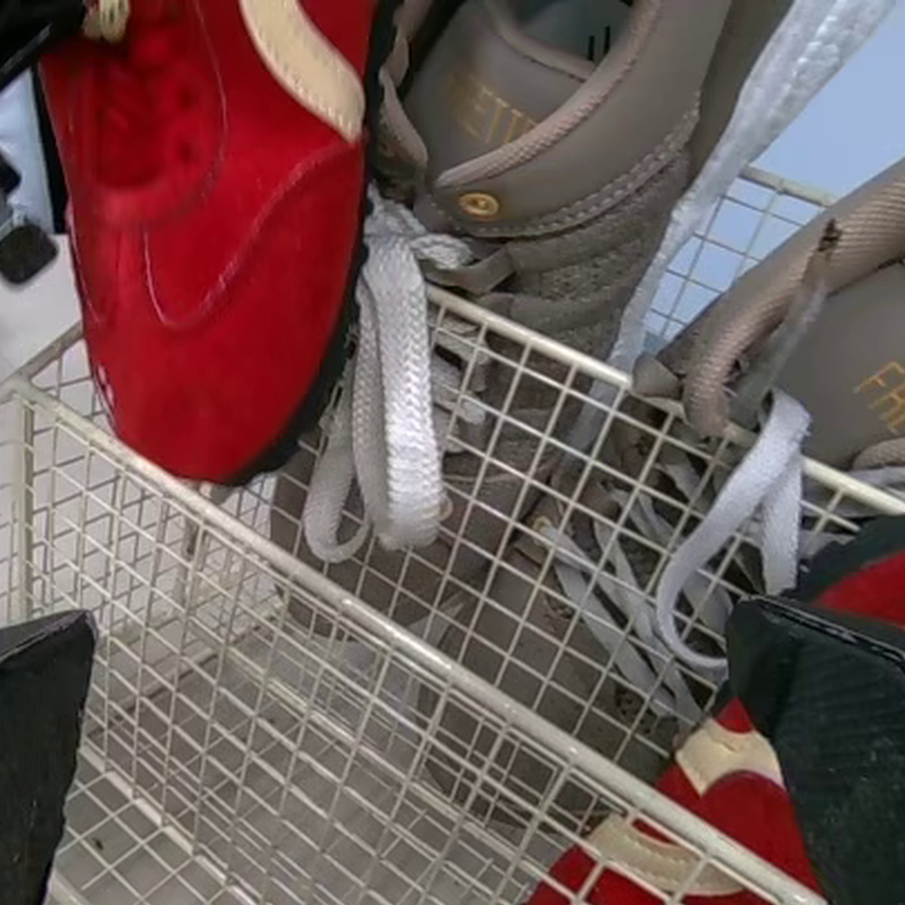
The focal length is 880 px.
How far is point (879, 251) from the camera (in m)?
0.161
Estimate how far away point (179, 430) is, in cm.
19.1
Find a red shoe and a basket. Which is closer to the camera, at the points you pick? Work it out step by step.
Red shoe: pixel (215, 188), depth: about 16.5 cm
Basket: pixel (284, 892), depth: about 28.1 cm
Depths: 16.5 < 28.1
Closer: red shoe
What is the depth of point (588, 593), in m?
0.236
